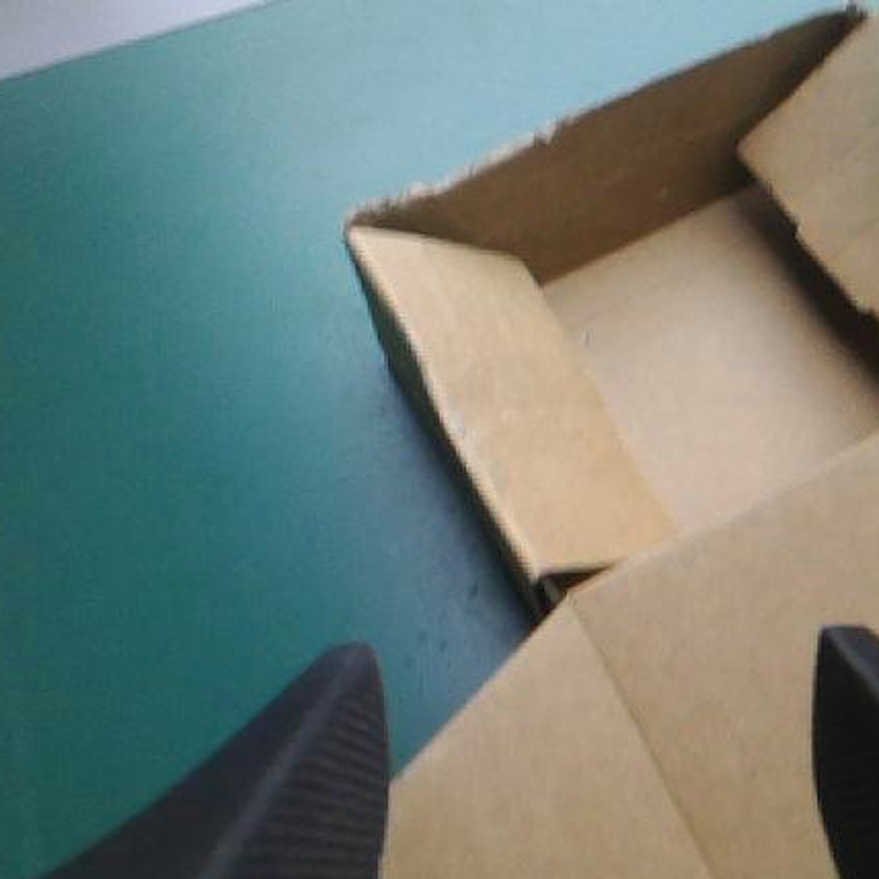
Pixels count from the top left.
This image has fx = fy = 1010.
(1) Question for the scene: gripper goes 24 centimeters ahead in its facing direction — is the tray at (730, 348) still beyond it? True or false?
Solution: True.
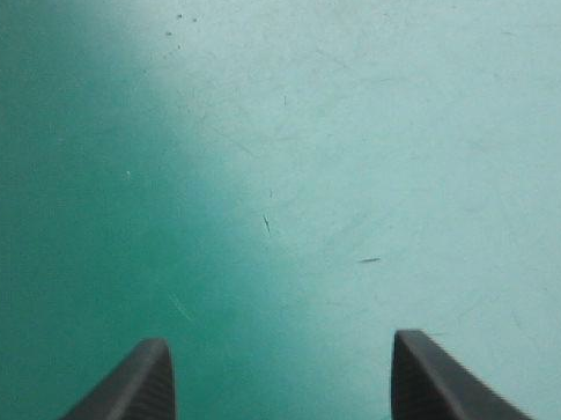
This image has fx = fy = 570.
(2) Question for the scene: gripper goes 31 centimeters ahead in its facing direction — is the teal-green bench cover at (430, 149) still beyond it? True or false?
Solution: False.
